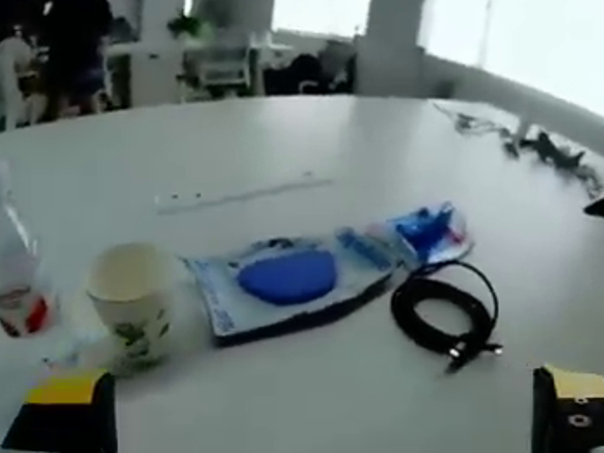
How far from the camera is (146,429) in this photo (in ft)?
0.724

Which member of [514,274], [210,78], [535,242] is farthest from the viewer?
[210,78]

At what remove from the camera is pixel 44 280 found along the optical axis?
0.202 meters

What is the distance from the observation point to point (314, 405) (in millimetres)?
260

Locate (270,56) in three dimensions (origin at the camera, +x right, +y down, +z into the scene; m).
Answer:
(-0.280, -1.486, 2.971)

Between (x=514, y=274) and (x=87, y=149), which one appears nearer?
(x=514, y=274)

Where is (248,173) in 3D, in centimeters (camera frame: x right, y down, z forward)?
(-9.0, -8.8, 61.1)

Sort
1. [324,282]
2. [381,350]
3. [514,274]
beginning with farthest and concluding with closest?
[514,274], [324,282], [381,350]

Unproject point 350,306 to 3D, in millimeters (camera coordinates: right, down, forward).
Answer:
(48, 81, 362)

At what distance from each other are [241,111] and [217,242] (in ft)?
2.026

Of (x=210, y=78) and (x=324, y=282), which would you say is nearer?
(x=324, y=282)

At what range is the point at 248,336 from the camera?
1.034 ft

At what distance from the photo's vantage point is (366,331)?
1.097 feet

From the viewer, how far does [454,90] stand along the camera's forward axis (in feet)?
8.100

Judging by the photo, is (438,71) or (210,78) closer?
(438,71)

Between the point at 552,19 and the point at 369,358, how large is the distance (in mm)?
2532

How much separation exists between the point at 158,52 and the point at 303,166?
2.702 meters

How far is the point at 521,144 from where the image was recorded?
1081 mm

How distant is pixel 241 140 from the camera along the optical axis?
2.460 ft

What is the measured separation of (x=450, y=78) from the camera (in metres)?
2.463

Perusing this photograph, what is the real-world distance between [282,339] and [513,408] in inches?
8.62

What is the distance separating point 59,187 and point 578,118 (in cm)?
255.4

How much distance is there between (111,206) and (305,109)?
27.47 inches
